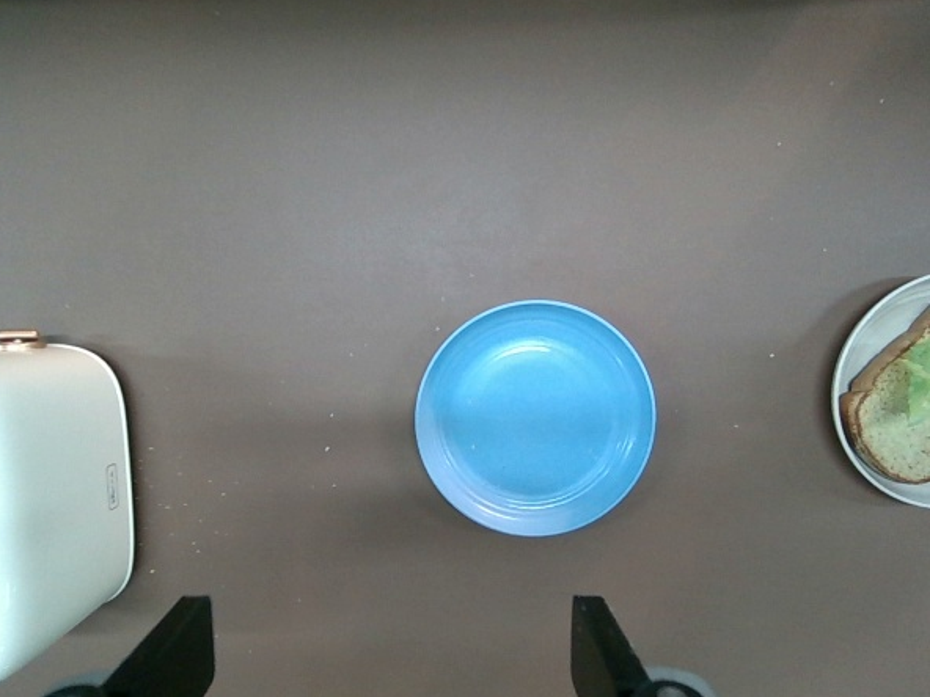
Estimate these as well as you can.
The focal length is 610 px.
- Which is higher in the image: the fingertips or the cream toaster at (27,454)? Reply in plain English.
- In the image, the cream toaster at (27,454) appears higher than the fingertips.
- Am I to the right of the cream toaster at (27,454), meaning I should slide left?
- Yes.
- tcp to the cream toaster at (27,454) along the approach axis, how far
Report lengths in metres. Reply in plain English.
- Measured along the approach axis, the fingertips are short of the cream toaster at (27,454) by 0.24 metres.
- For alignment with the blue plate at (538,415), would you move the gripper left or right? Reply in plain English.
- For alignment with the blue plate at (538,415), the direction of travel is right.
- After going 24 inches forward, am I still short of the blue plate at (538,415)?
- No.
